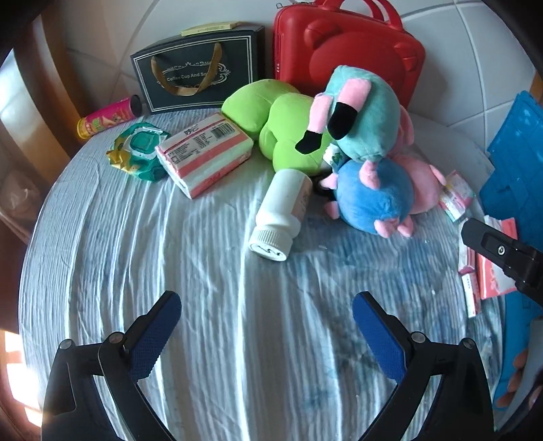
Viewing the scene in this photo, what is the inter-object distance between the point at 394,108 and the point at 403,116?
4.7 centimetres

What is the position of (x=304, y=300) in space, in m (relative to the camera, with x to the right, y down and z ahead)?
(0.042, 0.078, 0.224)

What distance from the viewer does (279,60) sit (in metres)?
0.283

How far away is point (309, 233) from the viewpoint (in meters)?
0.262

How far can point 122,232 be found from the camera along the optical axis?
26.2cm

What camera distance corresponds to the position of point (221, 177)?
295mm

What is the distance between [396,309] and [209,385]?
23.8 centimetres

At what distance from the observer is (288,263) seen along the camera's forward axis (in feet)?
0.801

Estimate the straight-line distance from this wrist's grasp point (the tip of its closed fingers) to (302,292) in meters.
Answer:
0.111

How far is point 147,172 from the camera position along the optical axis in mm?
284

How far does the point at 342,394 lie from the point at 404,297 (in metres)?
0.143

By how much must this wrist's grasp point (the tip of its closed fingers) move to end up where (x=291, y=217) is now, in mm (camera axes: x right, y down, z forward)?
(25, -49, 89)

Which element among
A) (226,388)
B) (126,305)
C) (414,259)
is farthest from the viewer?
(414,259)

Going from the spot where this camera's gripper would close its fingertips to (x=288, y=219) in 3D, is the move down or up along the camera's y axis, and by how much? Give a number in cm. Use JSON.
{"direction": "up", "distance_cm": 4.7}

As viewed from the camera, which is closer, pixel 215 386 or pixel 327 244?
pixel 215 386

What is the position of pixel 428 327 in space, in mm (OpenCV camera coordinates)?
(218, 130, 198)

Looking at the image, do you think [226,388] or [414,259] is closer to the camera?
[226,388]

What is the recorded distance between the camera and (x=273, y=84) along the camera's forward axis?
0.259 metres

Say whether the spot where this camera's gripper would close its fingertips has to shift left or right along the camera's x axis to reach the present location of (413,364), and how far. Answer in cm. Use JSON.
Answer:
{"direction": "right", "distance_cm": 5.2}

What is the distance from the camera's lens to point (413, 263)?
24.1cm

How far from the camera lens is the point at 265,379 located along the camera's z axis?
18.4cm

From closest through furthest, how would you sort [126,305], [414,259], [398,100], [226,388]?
[226,388]
[126,305]
[414,259]
[398,100]

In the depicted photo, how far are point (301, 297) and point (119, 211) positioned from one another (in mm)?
303

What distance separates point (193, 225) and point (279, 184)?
0.125 metres

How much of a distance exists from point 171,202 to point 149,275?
11.1 cm

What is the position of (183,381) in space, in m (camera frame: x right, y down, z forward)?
(-0.095, 0.170, 0.178)
